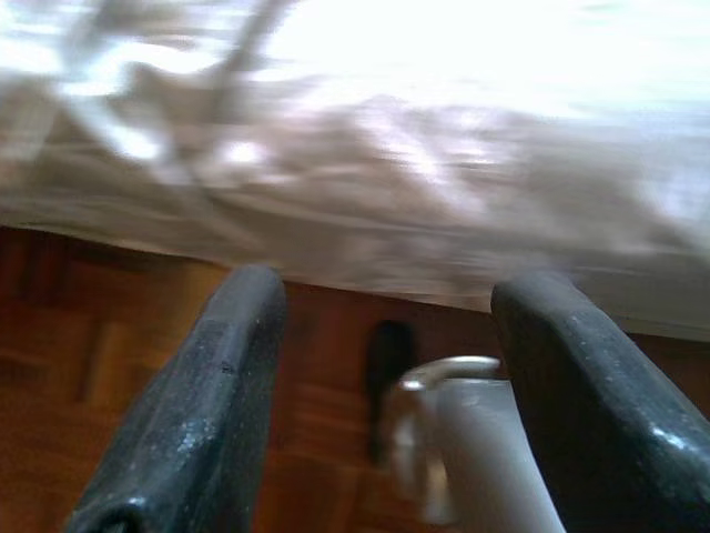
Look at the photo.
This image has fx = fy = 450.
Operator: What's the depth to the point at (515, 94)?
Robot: I'd say 9.0 inches.
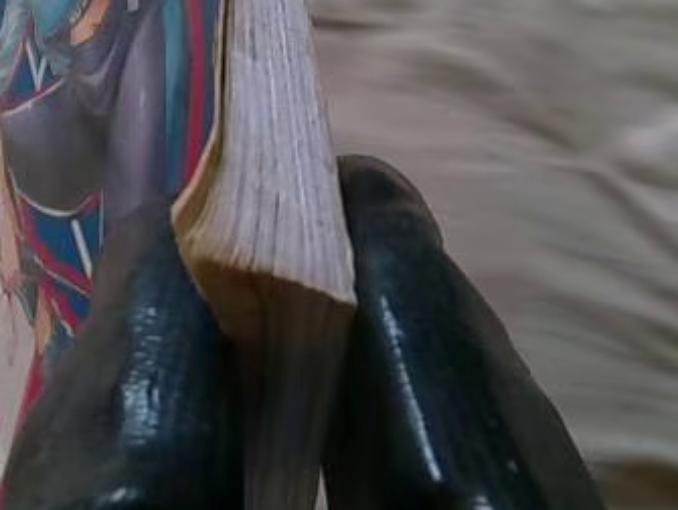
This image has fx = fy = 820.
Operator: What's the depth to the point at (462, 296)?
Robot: I'd say 2.7 inches.
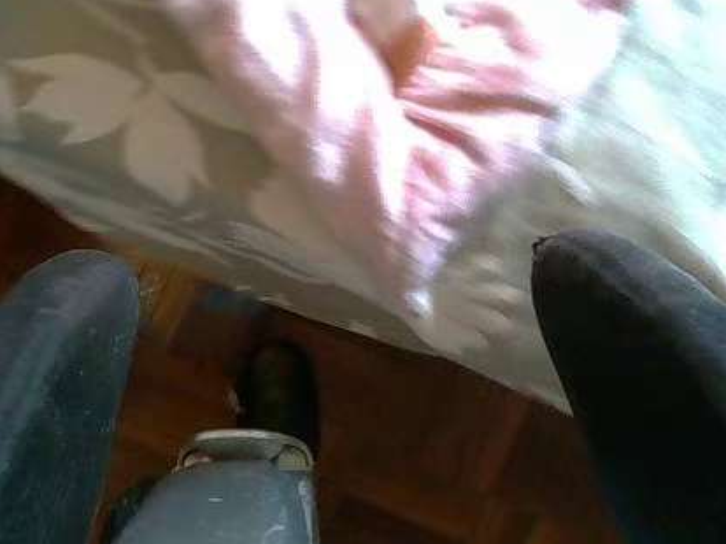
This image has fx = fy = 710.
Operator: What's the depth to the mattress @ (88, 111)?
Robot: I'd say 9.8 inches.
